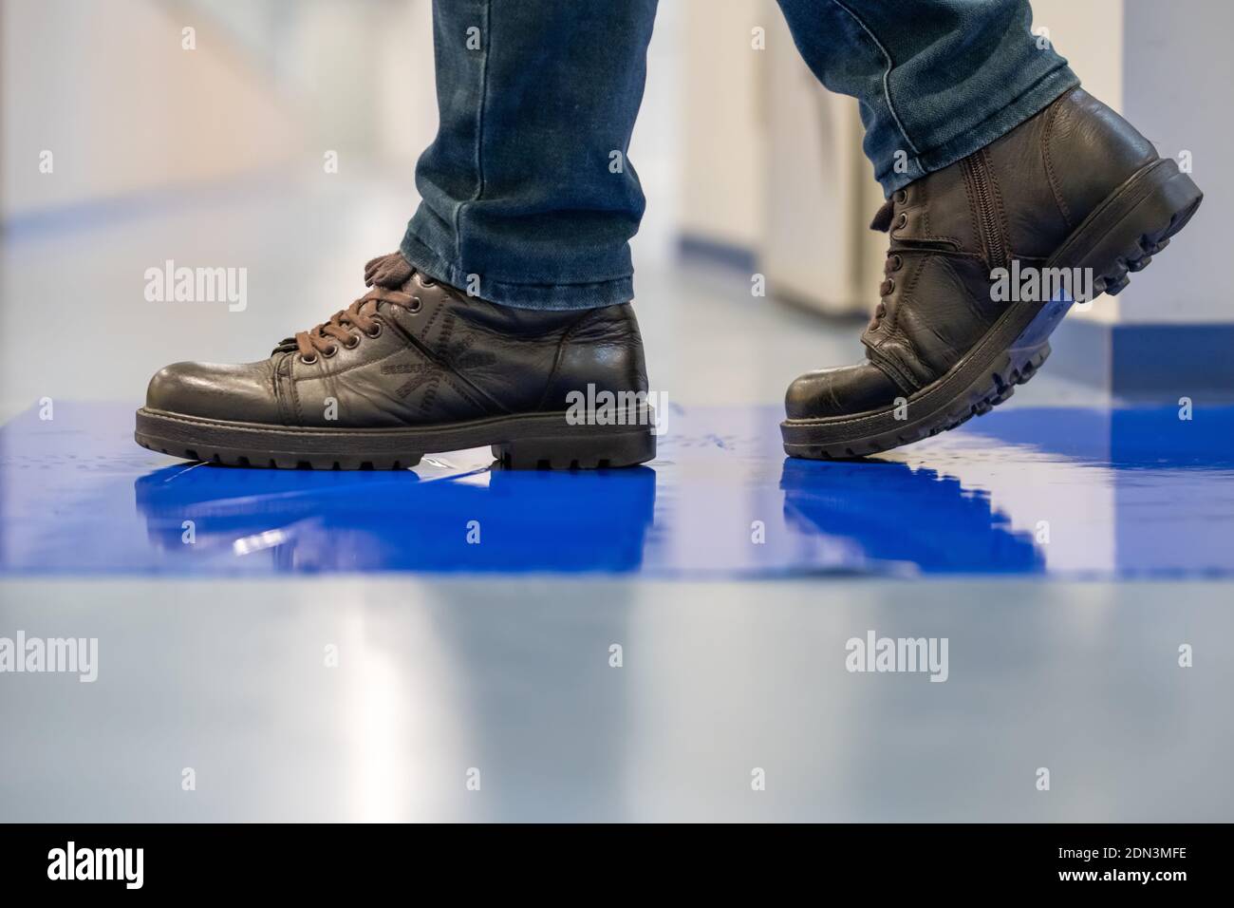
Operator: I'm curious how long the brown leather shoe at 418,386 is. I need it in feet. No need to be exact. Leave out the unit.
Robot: 1
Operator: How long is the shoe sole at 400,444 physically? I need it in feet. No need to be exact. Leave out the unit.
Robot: 1
